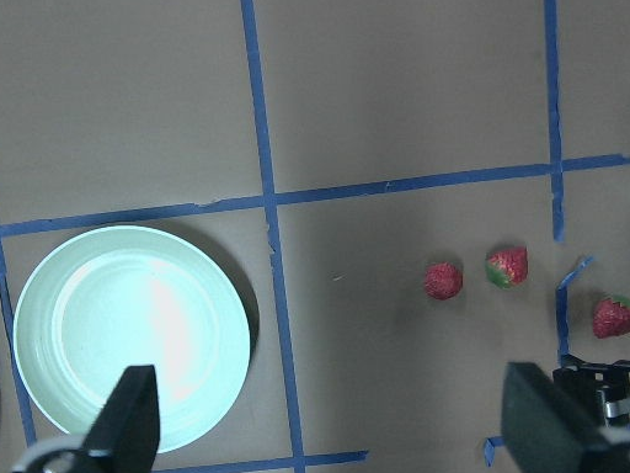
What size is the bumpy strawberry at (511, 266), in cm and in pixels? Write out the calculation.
Actual size ≈ 3.1 cm
Opposite edges: (488, 273), (527, 263)
Size in pixels = sqrt((527 - 488)^2 + (273 - 263)^2) = 40 px
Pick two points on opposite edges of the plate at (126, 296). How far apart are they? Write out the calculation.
Actual size ≈ 19.7 cm
Opposite edges: (16, 310), (247, 359)
Size in pixels = sqrt((247 - 16)^2 + (359 - 310)^2) = 236 px
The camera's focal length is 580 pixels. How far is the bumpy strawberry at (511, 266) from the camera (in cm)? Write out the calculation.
Distance = focal length * actual size / size in pixels = 580 * 3.1 / 40 = 45.0 cm
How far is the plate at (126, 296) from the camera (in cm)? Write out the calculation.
Distance = focal length * actual size / size in pixels = 580 * 19.7 / 236 = 48.4 cm
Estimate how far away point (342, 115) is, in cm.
47.1
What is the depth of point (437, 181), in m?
0.478
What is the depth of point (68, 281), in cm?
48.7
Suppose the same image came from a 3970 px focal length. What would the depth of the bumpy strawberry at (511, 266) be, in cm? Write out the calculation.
Distance = focal length * actual size / size in pixels = 3970 * 3.1 / 40 = 307.7 cm
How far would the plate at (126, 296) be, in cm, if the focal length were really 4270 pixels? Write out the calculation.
Distance = focal length * actual size / size in pixels = 4270 * 19.7 / 236 = 356.4 cm
